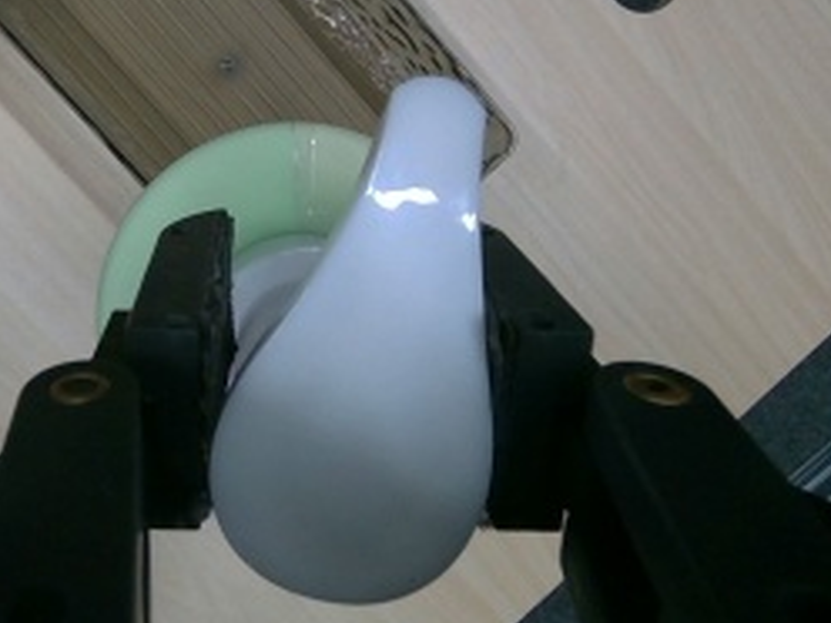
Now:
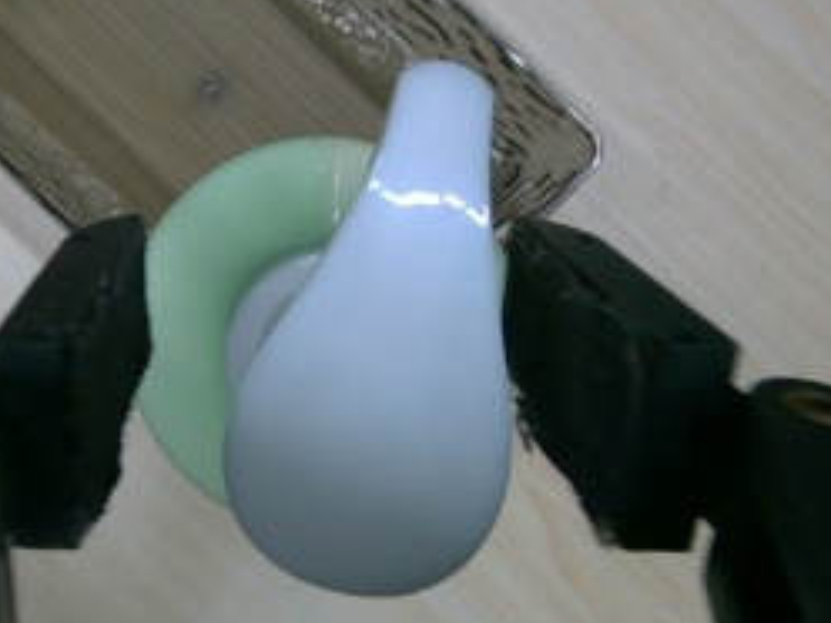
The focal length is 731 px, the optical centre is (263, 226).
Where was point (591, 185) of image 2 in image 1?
[509, 166]
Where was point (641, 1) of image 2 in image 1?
[560, 28]
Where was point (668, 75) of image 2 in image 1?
[574, 87]
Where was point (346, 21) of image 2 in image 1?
[335, 20]
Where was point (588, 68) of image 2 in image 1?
[516, 76]
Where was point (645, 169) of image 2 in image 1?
[550, 156]
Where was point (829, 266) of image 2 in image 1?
[673, 239]
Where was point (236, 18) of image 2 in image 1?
[251, 11]
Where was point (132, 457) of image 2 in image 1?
hidden
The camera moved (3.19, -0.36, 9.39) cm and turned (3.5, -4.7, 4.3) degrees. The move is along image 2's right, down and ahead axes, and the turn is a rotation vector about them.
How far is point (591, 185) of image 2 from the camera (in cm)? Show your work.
In image 1: (509, 166)
Lens distortion: small
Corrected for the turn = (509, 166) rotated by (-3.5, 4.7, -4.3) degrees = (573, 189)
Parallax in x = 573 - 591 = -18 px
Pixels from centre = 573 - 263 = 310 px
Depth = (focal length * move right - pixels from centre * move ahead) / parallax = (731 * 3.19 - 310 * 9.39) / (-18) = (2331.89 - 2910.9) / (-18) = -579.01 / (-18) = 32.2 cm
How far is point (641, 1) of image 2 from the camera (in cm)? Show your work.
In image 1: (560, 28)
Lens distortion: small
Corrected for the turn = (560, 28) rotated by (-3.5, 4.7, -4.3) degrees = (612, 45)
Parallax in y = 45 - 1 = 44 px
Pixels from centre = 45 - 226 = -181 px
Depth = (focal length * move down - pixels from centre * move ahead) / parallax = (731 * (-0.36) - (-181) * 9.39) / 44 = (-263.16 - (-1699.59)) / 44 = 1436.43 / 44 = 32.6 cm
